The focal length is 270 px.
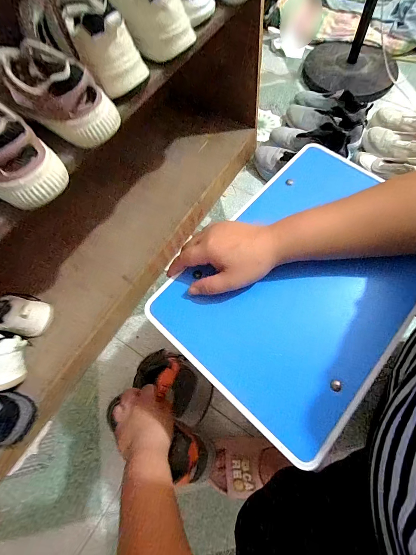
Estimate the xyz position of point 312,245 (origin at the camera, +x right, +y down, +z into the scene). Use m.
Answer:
(0.113, -0.034, 0.277)

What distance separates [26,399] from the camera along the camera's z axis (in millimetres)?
639

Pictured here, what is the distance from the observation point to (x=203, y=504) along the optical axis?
0.611m

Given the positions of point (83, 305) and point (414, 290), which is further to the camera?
point (83, 305)

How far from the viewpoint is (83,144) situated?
1.276 feet

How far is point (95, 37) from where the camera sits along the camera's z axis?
356 millimetres

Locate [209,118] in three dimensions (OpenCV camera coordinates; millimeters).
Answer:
(12, -517, 857)

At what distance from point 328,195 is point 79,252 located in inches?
24.57

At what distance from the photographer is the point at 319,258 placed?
0.289m

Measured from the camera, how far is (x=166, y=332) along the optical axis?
31.0cm

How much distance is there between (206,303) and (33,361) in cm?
56.4

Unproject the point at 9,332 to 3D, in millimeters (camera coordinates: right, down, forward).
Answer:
(-444, 122, 656)

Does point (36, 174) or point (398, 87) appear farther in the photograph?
point (398, 87)

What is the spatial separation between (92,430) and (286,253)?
680 millimetres

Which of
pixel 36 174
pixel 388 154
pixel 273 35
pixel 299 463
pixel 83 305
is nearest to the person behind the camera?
pixel 299 463

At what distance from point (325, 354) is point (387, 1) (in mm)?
1464

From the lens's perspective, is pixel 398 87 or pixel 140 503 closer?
pixel 140 503

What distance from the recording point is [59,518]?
2.104ft

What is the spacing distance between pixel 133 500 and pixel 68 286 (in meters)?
0.536

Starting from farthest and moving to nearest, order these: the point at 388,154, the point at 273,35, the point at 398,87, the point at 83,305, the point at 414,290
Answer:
the point at 273,35 → the point at 398,87 → the point at 388,154 → the point at 83,305 → the point at 414,290

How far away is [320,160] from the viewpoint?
0.367 m

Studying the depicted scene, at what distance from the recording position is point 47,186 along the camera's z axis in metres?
0.348

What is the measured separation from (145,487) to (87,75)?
0.505 metres
